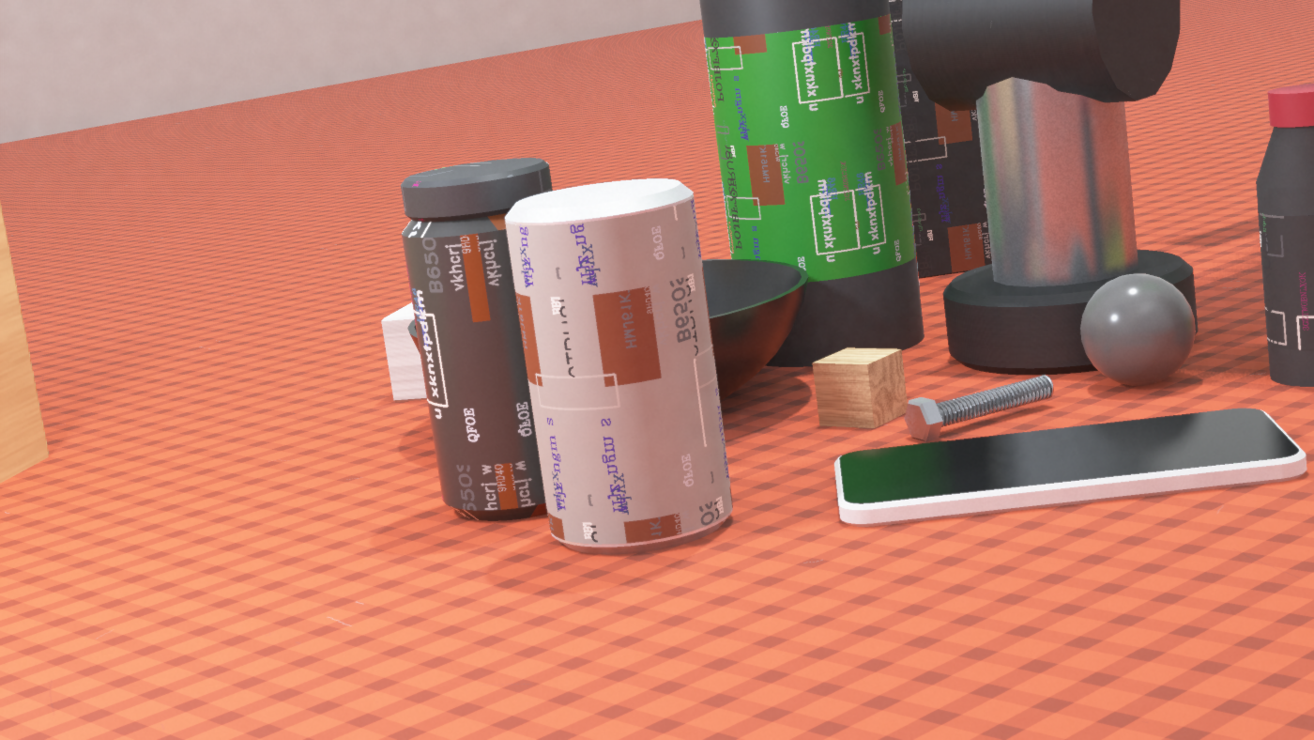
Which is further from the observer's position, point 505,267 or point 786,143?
point 786,143

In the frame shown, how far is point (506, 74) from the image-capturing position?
11.357 ft

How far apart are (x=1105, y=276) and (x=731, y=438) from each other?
0.602 feet

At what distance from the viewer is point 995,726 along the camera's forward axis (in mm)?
554

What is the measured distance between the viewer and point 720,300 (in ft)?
3.338

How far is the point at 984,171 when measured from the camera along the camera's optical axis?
3.137ft

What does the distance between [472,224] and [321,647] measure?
17.5 cm

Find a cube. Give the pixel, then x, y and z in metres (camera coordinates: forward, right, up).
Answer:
[860, 387], at (0.875, 0.082, -0.007)

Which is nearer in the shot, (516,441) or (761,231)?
(516,441)

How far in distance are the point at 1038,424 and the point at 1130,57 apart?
17.3cm

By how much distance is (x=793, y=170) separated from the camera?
98.7 cm

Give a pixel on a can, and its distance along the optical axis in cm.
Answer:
[620, 364], 72.9 cm

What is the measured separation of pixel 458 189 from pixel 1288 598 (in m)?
0.328

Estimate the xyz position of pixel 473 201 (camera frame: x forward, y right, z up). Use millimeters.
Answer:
(782, -66, 61)

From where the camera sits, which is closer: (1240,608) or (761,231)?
(1240,608)

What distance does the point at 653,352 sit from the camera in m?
0.731

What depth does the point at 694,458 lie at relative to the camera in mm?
744

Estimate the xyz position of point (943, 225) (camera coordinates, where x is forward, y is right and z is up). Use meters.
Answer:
(1.189, 0.158, 0.079)

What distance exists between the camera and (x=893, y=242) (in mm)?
1006
